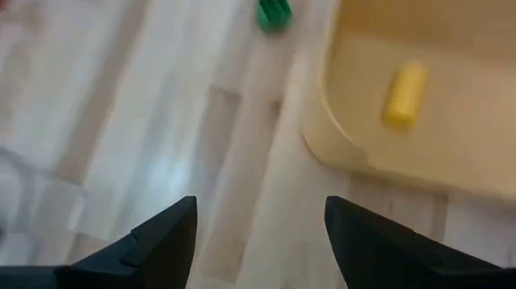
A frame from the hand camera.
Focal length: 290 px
[request] Find: distance between gripper tips and the green block seen at (271, 20). I need it in m. Answer in a sentence.
[reply] The straight-line distance between the gripper tips and the green block seen at (271, 20) is 0.26 m.
[request] Find: distance between gripper tips and the yellow tray seen at (451, 34). I need it in m. Answer in a sentence.
[reply] The straight-line distance between the gripper tips and the yellow tray seen at (451, 34) is 0.32 m.
[request] Find: distance between gripper tips and the yellow cylinder seen at (412, 76). I need it in m. Answer in a sentence.
[reply] The straight-line distance between the gripper tips and the yellow cylinder seen at (412, 76) is 0.27 m.
